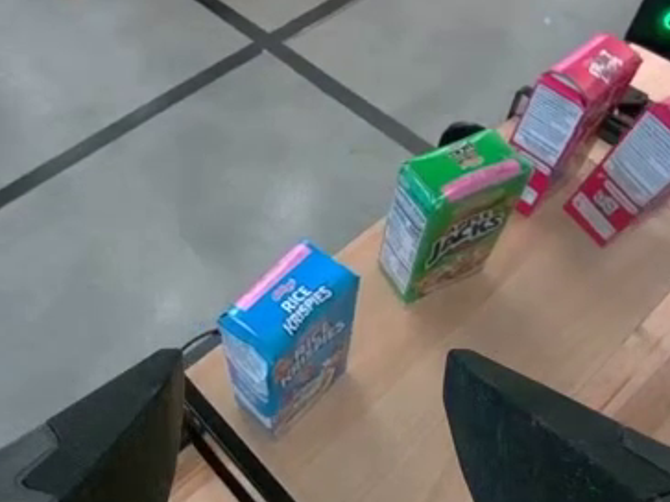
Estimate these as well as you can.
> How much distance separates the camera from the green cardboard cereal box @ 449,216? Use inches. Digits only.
15
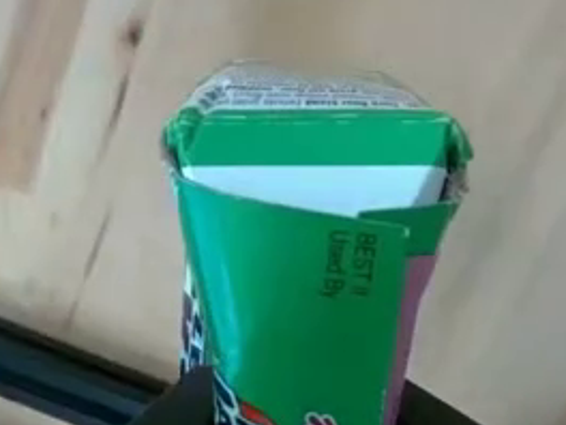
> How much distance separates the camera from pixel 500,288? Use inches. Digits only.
10
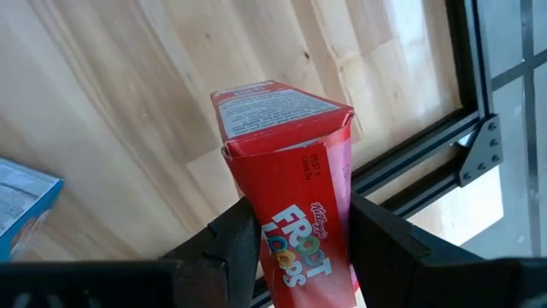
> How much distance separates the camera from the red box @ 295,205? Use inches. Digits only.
3
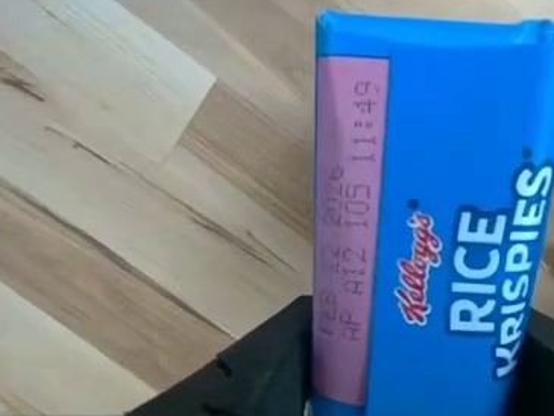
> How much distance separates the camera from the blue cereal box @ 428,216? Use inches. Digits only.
3
